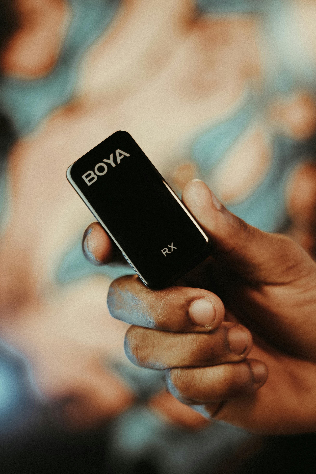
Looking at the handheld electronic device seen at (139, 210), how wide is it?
The handheld electronic device seen at (139, 210) is roughly 28 mm across.
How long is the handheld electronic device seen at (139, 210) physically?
The maximum extent of the handheld electronic device seen at (139, 210) is roughly 56 mm.
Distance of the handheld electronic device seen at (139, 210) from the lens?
The camera sees the handheld electronic device seen at (139, 210) at a depth of 114 mm.
